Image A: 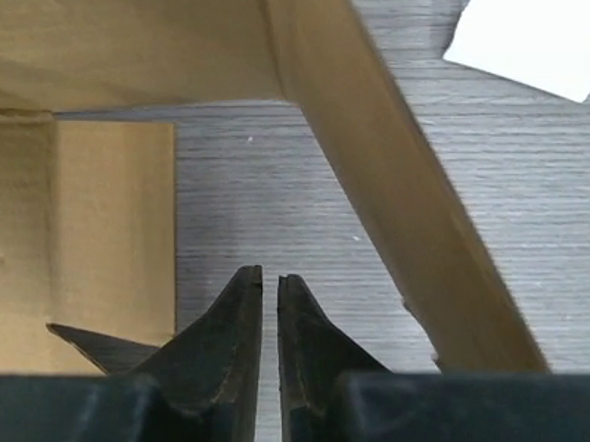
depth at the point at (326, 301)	0.215 m.
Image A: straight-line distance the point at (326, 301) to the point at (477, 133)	0.083 m.
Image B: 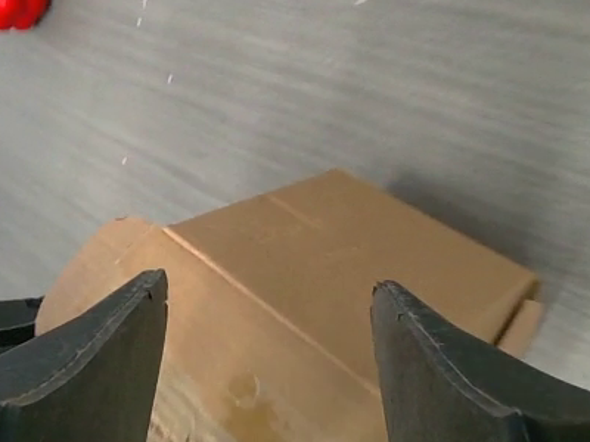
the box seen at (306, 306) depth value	0.181 m.
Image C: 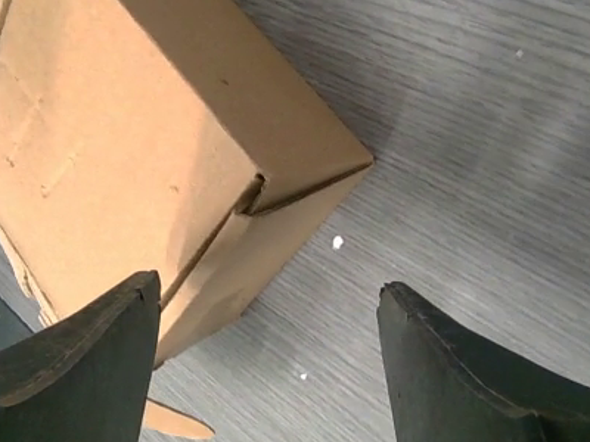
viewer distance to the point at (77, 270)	0.190 m.
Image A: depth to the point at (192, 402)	0.069 m.
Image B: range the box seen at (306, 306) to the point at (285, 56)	0.208 m.
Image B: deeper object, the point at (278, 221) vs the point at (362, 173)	The point at (362, 173).
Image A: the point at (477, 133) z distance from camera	0.213 m.
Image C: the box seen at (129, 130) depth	0.158 m.
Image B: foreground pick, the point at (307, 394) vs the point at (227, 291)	The point at (307, 394).
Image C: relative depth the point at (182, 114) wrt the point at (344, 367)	-0.070 m.
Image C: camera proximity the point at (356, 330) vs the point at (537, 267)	The point at (537, 267).
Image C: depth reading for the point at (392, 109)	0.174 m.
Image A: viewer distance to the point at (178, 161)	0.210 m.
